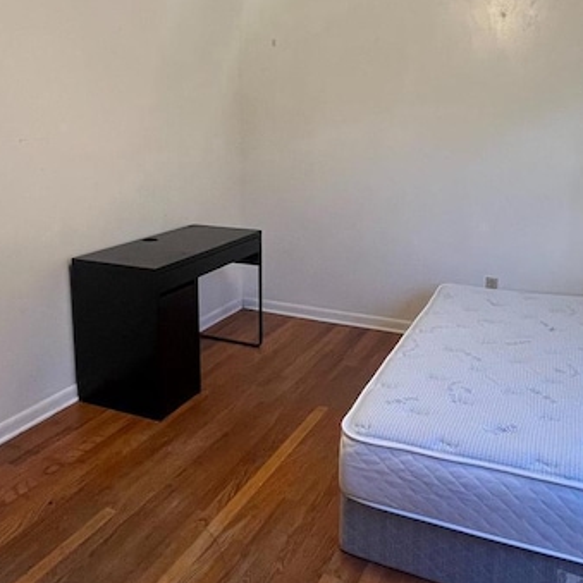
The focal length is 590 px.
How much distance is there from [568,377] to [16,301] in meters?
2.18

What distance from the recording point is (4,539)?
78.4 inches

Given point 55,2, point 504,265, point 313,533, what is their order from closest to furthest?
1. point 313,533
2. point 55,2
3. point 504,265

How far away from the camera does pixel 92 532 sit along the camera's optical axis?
2.02 m

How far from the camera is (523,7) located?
2985mm

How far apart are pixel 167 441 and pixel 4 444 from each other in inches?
26.1

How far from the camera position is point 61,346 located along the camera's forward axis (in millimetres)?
2770

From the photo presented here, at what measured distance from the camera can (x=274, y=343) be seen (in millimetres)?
3573

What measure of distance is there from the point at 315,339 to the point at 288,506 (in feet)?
5.16

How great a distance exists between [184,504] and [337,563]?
0.59 m

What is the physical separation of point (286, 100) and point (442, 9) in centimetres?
110

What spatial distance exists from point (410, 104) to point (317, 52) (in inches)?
26.9

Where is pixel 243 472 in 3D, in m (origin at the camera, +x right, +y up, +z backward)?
(-0.18, -0.68, -2.33)

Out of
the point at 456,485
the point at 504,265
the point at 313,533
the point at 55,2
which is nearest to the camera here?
the point at 456,485

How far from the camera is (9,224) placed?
2411 millimetres

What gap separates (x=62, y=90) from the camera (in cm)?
254

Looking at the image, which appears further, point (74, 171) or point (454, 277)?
point (454, 277)

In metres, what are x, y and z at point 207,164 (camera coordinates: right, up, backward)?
(-0.52, 0.80, -3.61)

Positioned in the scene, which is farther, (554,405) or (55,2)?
(55,2)

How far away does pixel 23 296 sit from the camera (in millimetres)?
2529

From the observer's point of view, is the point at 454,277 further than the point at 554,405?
Yes

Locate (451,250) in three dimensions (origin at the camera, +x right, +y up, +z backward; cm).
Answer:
(96, 26, -348)

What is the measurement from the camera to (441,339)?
238cm
